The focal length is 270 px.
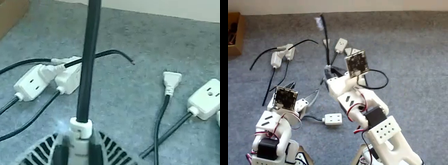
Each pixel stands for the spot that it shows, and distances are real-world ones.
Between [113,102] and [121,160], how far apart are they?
9.54 inches

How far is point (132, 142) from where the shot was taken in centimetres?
30.4

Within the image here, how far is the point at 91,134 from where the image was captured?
12.2 cm

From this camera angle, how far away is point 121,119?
1.072 ft

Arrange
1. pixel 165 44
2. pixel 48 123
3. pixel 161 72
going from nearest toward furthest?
1. pixel 48 123
2. pixel 161 72
3. pixel 165 44

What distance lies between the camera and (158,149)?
0.972 feet

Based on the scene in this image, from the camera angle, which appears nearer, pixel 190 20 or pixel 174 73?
pixel 174 73

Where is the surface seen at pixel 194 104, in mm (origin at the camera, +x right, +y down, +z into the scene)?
(97, 25, 314)

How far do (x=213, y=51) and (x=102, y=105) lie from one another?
0.18 m

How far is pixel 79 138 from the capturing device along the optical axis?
0.393ft

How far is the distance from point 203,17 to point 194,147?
0.772ft

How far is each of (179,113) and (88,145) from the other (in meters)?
0.23

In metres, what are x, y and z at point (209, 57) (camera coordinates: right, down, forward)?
(0.139, -0.034, 0.386)

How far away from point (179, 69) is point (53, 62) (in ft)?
0.58

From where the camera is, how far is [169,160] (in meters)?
0.29

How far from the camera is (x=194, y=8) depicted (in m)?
0.44

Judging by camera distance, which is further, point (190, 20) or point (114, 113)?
point (190, 20)

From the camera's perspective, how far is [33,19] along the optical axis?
19.26 inches

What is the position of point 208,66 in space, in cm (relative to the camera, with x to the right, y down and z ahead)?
(13.4, -2.1, 37.5)

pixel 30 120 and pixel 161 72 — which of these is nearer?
pixel 30 120

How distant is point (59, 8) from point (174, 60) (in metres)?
0.24

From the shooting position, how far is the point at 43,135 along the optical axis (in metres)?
0.32

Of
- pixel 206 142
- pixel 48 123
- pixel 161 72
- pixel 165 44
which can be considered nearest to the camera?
pixel 206 142
